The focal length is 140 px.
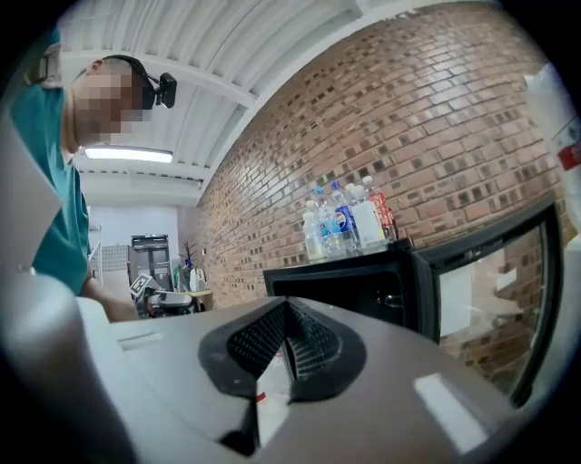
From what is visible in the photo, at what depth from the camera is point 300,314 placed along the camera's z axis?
85 millimetres

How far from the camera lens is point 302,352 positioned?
8.1 centimetres

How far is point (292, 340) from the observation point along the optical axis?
9.3 cm

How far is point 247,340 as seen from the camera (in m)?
0.059

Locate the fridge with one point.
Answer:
(364, 280)

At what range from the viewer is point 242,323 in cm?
6.2

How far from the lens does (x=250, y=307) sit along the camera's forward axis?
8.1cm

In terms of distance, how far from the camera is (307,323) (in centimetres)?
7.8

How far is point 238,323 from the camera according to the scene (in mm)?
61

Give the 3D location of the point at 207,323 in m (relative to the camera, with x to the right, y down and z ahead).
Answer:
(-0.043, 0.049, 0.057)
